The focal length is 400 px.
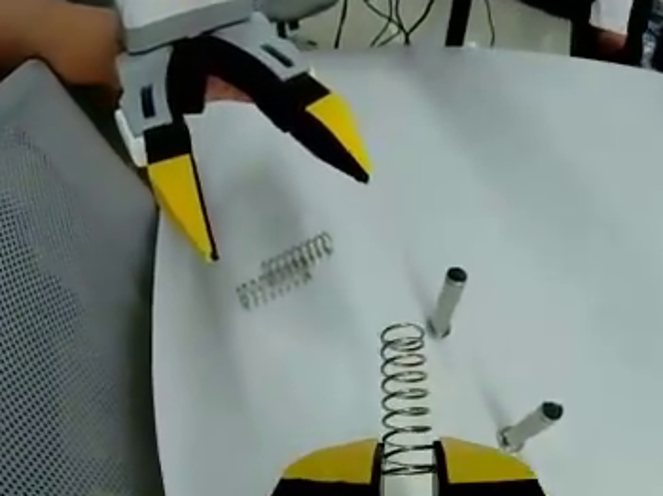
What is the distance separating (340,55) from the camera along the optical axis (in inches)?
21.31

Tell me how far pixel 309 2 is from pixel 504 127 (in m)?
1.994

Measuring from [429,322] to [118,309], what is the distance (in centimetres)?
22.6

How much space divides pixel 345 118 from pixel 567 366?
20.7 centimetres

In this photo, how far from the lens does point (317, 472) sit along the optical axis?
0.085 m

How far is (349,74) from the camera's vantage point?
1.624ft

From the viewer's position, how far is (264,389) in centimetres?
22.4

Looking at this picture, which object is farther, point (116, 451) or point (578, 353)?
point (578, 353)

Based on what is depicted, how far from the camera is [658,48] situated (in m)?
2.836

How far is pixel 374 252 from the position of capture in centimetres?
29.1

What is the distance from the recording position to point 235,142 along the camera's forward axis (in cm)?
39.0

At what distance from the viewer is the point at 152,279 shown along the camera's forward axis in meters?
0.304

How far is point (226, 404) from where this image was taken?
0.218m

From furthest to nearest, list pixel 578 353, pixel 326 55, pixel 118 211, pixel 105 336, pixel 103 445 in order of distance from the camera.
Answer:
pixel 326 55 > pixel 118 211 > pixel 105 336 > pixel 578 353 > pixel 103 445

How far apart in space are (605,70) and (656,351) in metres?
0.633

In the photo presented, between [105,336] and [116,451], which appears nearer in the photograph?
[116,451]

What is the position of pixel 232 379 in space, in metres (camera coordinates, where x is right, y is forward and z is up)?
(-0.062, 0.228, -0.078)

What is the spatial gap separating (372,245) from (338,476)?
0.223 meters

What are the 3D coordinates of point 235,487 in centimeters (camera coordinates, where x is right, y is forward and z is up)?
(-5.7, 18.5, -12.7)

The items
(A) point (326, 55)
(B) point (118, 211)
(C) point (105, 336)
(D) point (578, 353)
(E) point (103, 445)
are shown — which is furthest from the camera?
(A) point (326, 55)

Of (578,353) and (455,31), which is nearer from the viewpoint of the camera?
(578,353)

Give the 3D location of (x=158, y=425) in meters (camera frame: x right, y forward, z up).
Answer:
(-0.108, 0.208, -0.103)

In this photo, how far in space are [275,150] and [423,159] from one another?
14.2 cm
